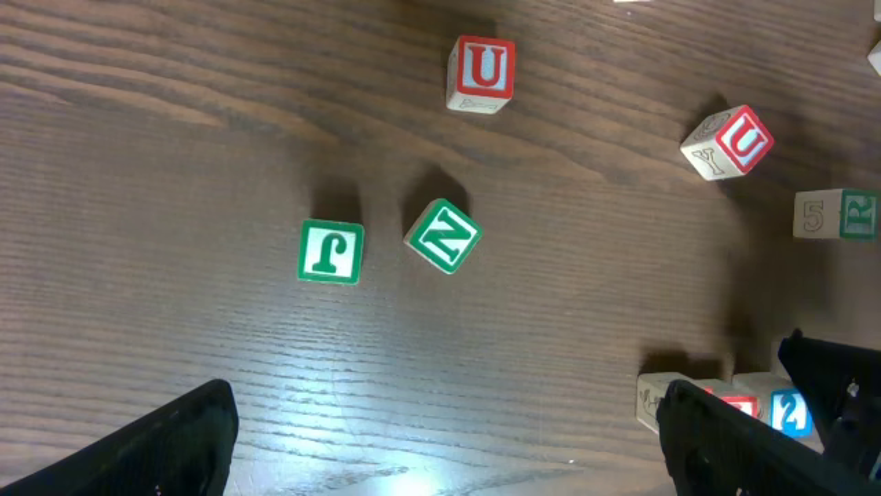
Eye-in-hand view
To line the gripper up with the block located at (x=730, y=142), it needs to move 16.5 centimeters right.
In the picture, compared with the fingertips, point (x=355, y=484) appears lower.
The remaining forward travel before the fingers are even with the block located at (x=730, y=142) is 18.5 centimeters.
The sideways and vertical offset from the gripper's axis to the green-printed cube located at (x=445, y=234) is 0.1 centimeters right and 2.2 centimeters down.
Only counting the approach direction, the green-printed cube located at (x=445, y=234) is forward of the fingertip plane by 13.8 centimeters.
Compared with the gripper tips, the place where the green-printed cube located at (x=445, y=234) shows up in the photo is higher.
